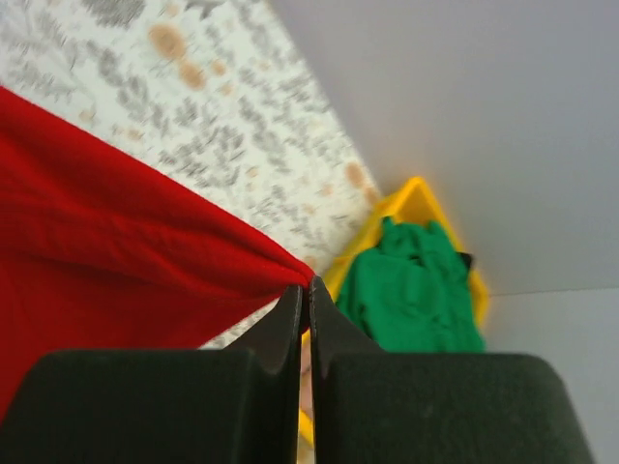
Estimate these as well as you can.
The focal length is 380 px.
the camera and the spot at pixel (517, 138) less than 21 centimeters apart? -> No
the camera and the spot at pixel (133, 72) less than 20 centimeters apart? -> No
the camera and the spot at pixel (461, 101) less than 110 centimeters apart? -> Yes
